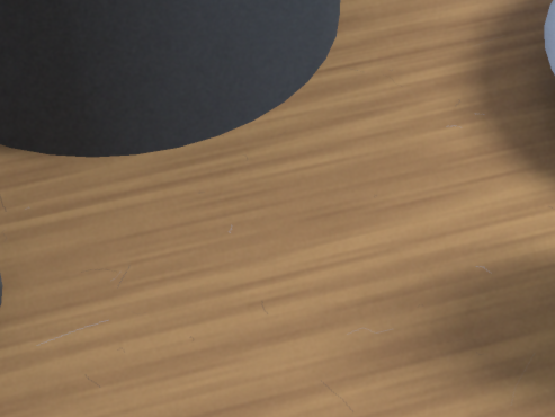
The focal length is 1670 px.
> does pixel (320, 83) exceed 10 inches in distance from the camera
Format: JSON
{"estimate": true}
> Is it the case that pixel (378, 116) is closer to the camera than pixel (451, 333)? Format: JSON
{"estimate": false}
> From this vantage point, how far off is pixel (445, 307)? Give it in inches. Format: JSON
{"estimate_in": 19.8}
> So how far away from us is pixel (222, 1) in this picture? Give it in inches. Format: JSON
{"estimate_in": 20.9}
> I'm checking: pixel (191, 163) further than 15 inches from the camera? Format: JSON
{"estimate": true}
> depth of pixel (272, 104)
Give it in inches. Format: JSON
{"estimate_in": 22.7}
